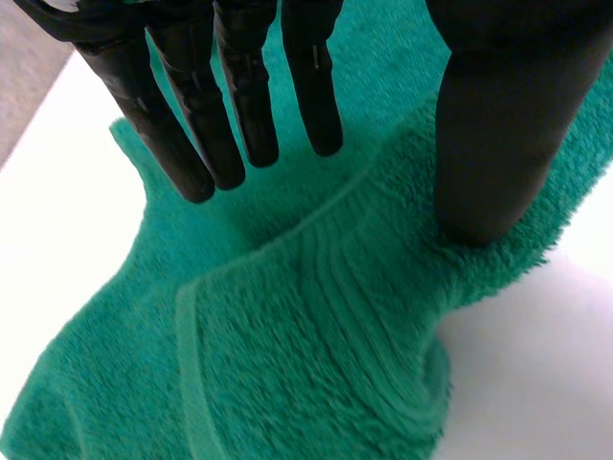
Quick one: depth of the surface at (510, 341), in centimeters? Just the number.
17.4
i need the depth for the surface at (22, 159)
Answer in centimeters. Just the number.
43.9
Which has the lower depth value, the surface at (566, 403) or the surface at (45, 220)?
surface at (566, 403)
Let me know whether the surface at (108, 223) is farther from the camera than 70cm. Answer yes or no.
no
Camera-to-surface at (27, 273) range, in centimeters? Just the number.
35.5
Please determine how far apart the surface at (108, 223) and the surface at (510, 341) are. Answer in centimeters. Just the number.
32.9
